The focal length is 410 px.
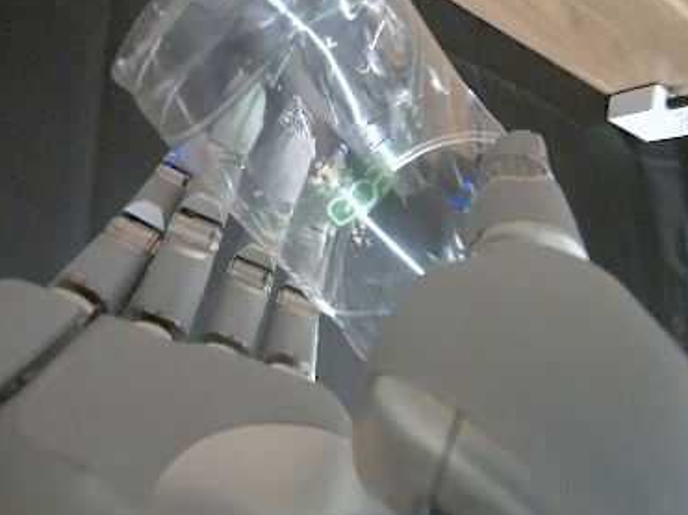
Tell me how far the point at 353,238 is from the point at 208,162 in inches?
1.73

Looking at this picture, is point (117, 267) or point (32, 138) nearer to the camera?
point (117, 267)

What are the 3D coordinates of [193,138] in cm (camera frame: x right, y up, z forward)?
(-3.9, 2.8, 10.0)

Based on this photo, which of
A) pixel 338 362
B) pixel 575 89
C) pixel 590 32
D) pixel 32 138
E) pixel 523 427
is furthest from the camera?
pixel 575 89

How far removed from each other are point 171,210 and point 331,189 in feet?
0.153

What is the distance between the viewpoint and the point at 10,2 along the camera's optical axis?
0.347 m

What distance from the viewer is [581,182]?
836 millimetres

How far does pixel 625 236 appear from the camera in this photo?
0.919 metres

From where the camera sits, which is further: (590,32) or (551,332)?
(590,32)

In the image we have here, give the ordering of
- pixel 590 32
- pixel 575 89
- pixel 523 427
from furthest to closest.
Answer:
pixel 575 89
pixel 590 32
pixel 523 427

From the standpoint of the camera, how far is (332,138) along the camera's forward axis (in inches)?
4.17

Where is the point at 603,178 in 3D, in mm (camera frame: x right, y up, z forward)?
(473, 139, 878)

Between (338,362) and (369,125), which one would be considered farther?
(338,362)

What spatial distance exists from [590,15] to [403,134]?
0.709m

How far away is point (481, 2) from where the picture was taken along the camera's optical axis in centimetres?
64.6

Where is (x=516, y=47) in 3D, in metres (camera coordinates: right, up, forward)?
(0.271, 0.319, 0.732)

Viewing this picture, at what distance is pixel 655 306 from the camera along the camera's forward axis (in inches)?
38.58

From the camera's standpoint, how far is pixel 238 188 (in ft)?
0.349

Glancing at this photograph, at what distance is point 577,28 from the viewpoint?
69.8 cm

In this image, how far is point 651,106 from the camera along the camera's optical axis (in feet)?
2.818

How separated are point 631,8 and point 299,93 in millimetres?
730

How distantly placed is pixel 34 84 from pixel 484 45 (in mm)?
629
